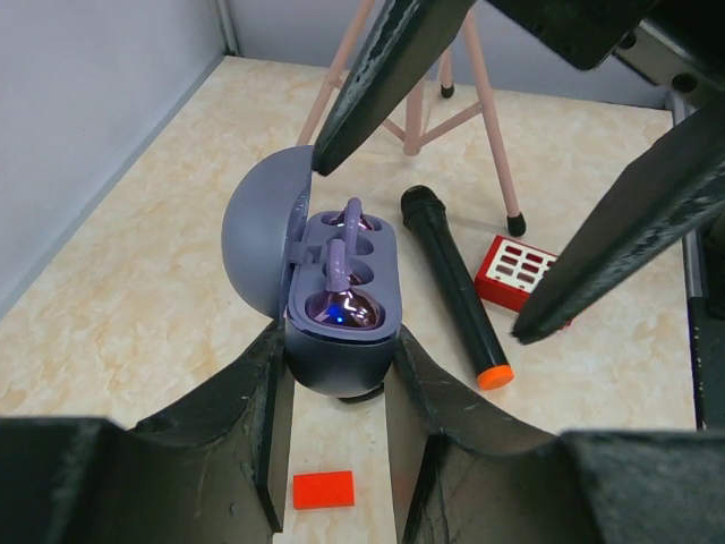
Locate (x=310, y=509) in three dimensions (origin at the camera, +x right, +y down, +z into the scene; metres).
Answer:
(-0.043, 0.198, 0.405)

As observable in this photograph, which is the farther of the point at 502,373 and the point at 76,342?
the point at 76,342

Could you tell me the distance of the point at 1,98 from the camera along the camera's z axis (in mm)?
517

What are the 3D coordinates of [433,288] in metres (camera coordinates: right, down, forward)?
(0.076, 0.018, 0.535)

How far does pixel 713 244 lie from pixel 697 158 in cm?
54.7

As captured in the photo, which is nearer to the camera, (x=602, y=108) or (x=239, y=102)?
(x=602, y=108)

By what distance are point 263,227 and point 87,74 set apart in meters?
0.660

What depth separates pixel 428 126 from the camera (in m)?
0.700

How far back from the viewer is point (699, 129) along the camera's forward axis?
10.4 centimetres

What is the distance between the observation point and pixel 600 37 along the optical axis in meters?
0.132

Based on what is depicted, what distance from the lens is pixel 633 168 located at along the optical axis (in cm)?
12.2

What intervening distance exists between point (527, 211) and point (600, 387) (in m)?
0.226

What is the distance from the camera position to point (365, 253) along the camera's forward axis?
0.133 meters

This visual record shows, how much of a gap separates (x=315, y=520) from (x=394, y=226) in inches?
13.13

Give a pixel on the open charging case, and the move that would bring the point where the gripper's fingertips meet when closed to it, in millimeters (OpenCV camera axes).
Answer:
(337, 371), offset (2, 3, -40)

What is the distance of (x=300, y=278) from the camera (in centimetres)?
11.4

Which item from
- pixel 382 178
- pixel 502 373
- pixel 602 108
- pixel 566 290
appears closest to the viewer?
pixel 566 290

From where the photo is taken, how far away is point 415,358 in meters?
0.109

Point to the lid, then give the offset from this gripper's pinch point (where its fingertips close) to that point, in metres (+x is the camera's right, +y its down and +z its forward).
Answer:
(255, 232), offset (-0.016, -0.028, -0.041)
